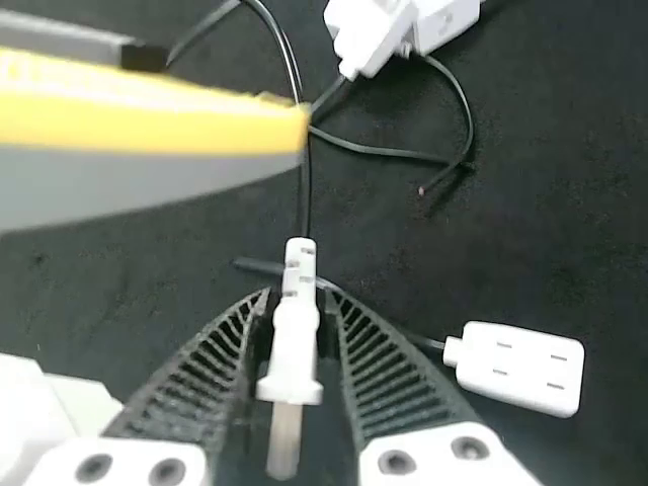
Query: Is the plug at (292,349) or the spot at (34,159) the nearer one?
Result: The spot at (34,159).
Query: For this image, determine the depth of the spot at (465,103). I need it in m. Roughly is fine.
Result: ~0.27 m.
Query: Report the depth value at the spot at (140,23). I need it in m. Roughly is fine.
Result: ~0.38 m.
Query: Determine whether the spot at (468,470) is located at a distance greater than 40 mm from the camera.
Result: Yes.
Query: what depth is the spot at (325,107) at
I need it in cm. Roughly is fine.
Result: ~30 cm.
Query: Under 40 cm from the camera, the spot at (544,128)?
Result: Yes.
